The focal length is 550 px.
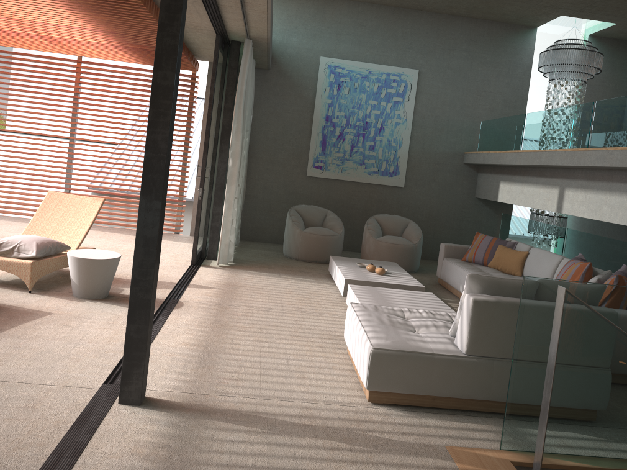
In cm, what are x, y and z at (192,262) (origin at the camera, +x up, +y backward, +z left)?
(-34, -696, 153)

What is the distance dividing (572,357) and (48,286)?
15.0ft

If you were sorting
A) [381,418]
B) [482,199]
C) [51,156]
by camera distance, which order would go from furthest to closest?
1. [482,199]
2. [51,156]
3. [381,418]

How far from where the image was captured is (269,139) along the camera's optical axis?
30.5 ft

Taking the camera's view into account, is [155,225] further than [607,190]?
No

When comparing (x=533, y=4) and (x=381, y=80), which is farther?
(x=381, y=80)

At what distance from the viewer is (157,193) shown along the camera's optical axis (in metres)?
2.99

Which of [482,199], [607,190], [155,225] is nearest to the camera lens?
[155,225]

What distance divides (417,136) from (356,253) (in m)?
2.30

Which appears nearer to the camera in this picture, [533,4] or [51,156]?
[533,4]

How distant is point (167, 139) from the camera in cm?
295

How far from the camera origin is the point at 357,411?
3414 mm

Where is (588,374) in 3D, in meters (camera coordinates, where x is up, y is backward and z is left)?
(-0.77, -3.14, -1.53)

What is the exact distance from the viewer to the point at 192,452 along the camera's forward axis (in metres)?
2.74

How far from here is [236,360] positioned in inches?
157

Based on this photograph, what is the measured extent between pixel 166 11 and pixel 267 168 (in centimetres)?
650

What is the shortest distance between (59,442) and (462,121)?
8.37 metres

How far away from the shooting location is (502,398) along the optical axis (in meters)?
3.55

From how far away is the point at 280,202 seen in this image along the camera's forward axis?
9.46m

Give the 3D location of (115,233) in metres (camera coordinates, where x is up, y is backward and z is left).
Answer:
(0.02, -8.73, 3.15)

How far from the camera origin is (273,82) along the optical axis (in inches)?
361

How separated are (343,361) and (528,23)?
7.66 meters

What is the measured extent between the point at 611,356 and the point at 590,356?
0.12 meters
